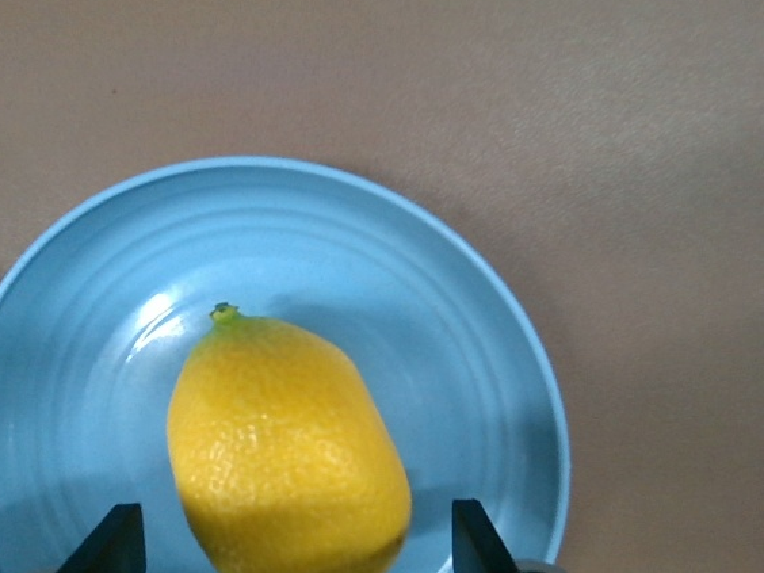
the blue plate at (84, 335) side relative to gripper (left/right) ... Left.
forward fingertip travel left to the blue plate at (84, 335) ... 2.0 centimetres.
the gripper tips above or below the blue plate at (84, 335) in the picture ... Below.
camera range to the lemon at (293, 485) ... 12.3 centimetres.
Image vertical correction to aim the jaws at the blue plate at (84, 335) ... Up.
